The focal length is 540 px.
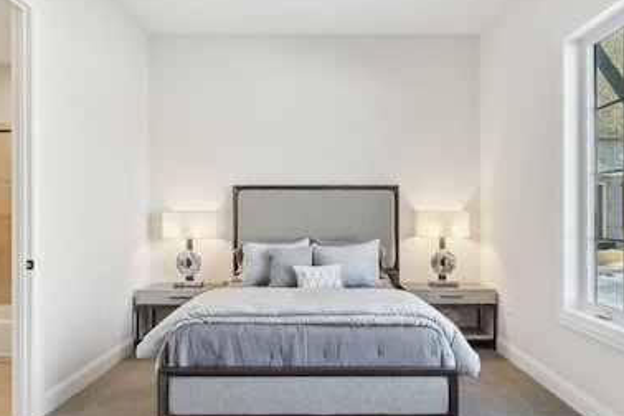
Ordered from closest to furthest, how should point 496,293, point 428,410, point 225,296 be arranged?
point 428,410, point 225,296, point 496,293

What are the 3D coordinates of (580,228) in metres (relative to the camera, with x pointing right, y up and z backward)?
(1.73, -0.13, -3.44)

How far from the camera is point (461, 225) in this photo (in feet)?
16.2

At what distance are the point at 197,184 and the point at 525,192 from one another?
3035 mm

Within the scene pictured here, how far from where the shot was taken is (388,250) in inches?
203

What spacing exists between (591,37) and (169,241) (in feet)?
13.2

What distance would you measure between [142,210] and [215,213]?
679mm

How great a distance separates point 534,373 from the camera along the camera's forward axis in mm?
3915

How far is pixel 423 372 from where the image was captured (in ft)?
9.51

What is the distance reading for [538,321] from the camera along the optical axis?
3.87m

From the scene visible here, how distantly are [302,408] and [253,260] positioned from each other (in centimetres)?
185

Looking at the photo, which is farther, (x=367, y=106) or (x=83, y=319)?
(x=367, y=106)

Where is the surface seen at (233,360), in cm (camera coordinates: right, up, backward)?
(-43, -83, -295)

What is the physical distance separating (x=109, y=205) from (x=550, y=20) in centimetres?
353

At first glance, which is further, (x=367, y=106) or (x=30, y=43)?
(x=367, y=106)

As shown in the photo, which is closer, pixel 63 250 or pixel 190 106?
pixel 63 250

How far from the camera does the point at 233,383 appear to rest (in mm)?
2930

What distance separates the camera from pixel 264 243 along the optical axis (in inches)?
201

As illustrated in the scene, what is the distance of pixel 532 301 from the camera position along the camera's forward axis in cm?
400

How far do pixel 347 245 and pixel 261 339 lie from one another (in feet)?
6.71

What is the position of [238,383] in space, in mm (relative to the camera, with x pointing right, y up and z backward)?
(-397, -953, -2930)

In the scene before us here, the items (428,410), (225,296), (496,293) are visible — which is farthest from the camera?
(496,293)

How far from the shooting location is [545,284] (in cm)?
375
